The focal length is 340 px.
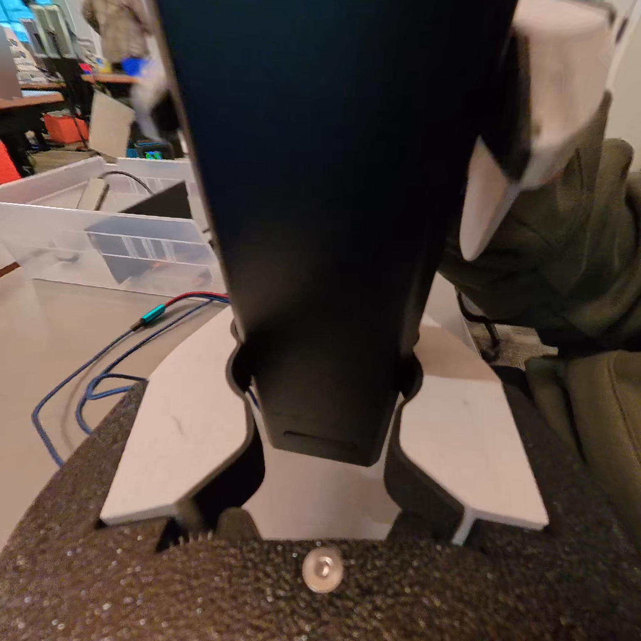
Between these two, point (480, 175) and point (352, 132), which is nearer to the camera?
point (352, 132)

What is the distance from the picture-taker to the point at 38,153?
4293 millimetres

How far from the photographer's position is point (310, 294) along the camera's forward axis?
0.080m

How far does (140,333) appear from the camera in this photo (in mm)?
354

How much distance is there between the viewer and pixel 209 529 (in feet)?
0.215

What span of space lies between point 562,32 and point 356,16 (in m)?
0.037

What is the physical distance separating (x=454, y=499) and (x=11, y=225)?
1.672 ft

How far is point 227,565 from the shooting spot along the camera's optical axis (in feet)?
0.156

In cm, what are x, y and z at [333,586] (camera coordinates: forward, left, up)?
(4.8, -0.2, -4.0)

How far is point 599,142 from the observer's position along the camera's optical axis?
195 millimetres

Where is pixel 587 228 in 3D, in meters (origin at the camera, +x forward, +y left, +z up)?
(0.221, -0.176, 0.059)

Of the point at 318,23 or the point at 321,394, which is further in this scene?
the point at 321,394

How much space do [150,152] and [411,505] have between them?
3.094 feet

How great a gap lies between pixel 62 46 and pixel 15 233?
3683 millimetres

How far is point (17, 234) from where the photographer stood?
393 mm

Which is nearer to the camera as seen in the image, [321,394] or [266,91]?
[266,91]

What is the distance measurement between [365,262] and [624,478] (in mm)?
227

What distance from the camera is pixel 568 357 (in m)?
0.299

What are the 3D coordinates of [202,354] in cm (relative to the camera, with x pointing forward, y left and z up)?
(9.9, 3.4, -1.0)

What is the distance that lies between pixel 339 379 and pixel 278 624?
2.42 inches

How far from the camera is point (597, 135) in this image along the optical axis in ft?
0.635
